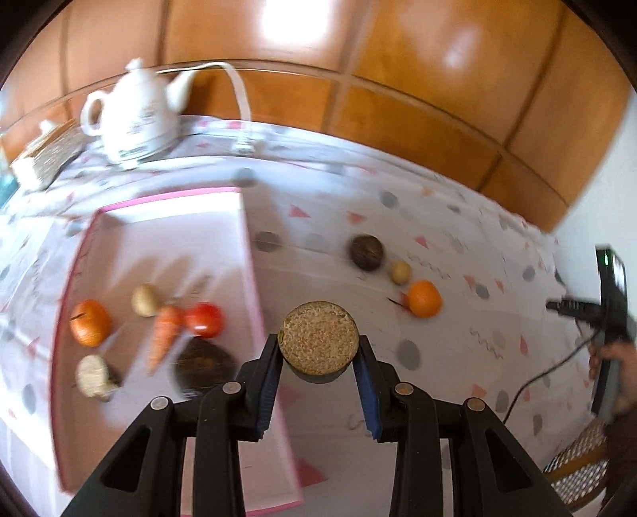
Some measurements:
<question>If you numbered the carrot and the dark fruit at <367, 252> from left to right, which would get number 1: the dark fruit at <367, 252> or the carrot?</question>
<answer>the carrot</answer>
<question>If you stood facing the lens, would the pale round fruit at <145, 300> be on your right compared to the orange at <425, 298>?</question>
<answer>yes</answer>
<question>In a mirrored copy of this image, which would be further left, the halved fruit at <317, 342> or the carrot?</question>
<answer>the halved fruit</answer>
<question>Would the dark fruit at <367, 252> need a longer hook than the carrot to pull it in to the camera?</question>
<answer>yes</answer>
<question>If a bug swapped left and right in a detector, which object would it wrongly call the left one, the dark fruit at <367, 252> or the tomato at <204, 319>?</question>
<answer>the dark fruit</answer>
